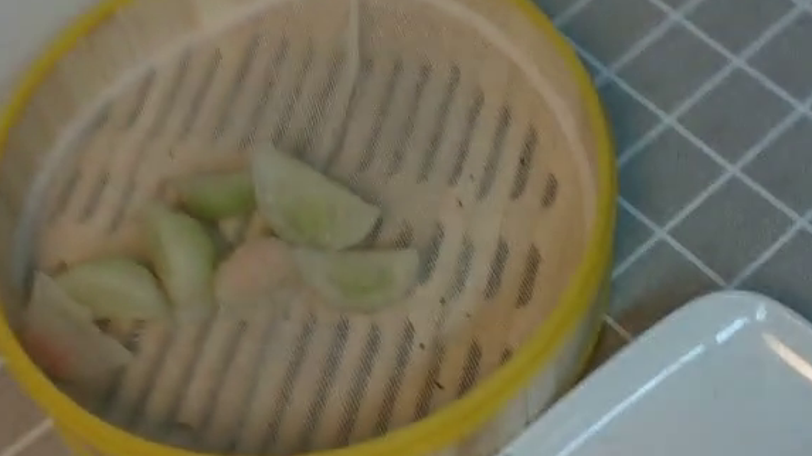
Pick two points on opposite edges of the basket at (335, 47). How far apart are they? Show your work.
True size: about 25.3 cm
Opposite edges: (56, 427), (545, 20)
Size in the image = sqrt((545 - 56)^2 + (427 - 20)^2) = 636 px
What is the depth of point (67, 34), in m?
0.539
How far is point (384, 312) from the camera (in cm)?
50.4
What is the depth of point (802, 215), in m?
0.578
